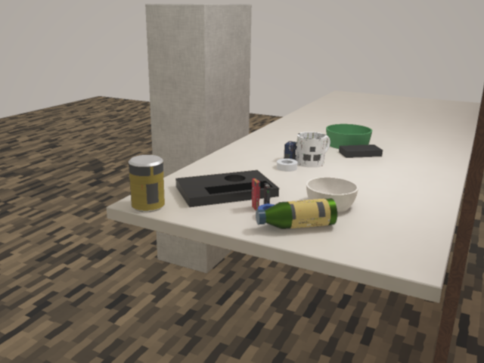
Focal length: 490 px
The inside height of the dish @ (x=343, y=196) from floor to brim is 45 mm.
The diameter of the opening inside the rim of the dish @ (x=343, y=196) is 107 mm.
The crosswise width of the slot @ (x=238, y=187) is 47 mm.
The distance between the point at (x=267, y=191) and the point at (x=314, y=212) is 133 mm.
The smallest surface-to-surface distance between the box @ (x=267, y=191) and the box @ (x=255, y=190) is 15 mm.
